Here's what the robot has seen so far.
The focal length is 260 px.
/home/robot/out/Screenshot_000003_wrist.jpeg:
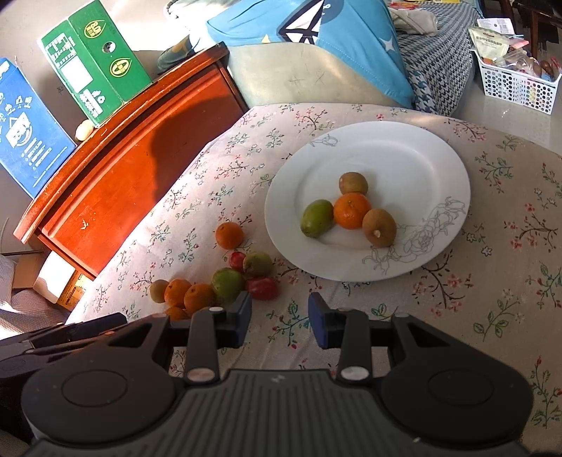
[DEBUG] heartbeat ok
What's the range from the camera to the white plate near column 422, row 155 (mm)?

232 millimetres

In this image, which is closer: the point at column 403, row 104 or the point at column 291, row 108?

the point at column 403, row 104

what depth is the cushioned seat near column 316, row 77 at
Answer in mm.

350 millimetres

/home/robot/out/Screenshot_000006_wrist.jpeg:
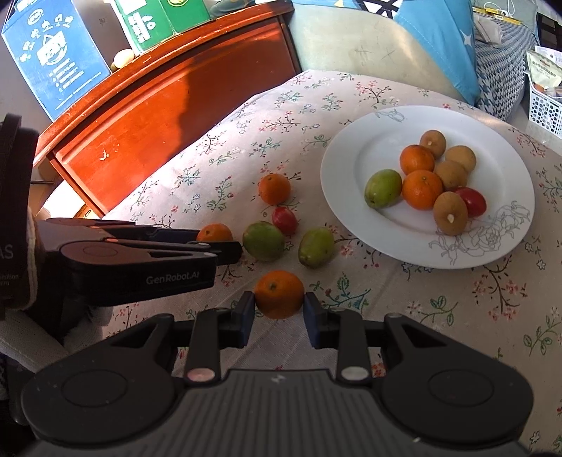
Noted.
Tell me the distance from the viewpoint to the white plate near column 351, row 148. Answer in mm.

244 millimetres

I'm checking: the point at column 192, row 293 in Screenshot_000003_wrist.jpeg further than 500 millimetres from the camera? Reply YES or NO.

NO

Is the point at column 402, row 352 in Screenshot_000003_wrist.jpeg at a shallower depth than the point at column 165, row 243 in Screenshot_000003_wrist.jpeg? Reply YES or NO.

YES

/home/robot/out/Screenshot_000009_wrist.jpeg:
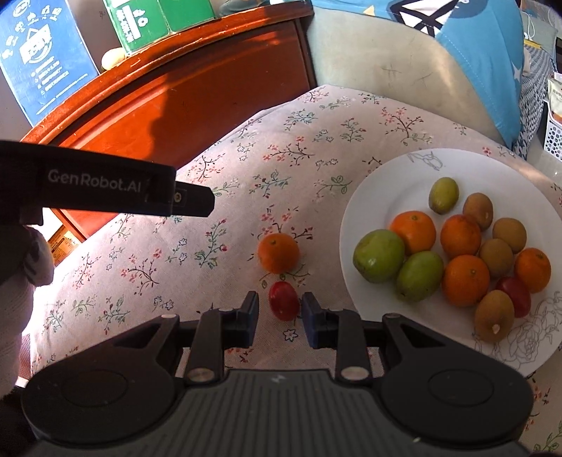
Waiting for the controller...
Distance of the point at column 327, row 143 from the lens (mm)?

280 millimetres

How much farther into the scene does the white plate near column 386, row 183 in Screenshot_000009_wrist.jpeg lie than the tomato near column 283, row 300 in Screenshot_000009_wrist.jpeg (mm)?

40 millimetres

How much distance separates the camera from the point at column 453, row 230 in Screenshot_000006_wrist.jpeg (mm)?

152 millimetres

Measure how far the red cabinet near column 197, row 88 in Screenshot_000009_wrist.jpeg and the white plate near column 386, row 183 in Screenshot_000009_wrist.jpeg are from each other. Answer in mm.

267 millimetres

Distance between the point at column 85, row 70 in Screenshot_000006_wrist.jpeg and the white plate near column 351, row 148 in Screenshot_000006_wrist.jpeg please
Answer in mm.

443 millimetres

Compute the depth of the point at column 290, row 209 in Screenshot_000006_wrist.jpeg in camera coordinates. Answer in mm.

239 millimetres

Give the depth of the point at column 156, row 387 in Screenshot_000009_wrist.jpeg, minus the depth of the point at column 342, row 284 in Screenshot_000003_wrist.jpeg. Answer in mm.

-156 millimetres

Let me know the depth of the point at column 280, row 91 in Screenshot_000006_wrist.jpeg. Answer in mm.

401 millimetres

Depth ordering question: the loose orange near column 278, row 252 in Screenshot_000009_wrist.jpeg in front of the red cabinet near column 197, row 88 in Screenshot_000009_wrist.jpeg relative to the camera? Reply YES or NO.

YES

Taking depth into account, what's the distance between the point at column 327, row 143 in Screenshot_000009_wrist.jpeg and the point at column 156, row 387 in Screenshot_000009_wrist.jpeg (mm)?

284 millimetres

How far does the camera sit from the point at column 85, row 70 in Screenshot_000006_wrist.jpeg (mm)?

283 millimetres

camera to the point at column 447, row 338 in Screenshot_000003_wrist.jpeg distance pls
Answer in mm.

64 millimetres

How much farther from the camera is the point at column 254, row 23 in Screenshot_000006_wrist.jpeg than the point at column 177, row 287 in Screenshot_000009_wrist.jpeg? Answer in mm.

122 millimetres

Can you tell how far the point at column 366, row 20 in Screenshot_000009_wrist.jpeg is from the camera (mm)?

239 millimetres

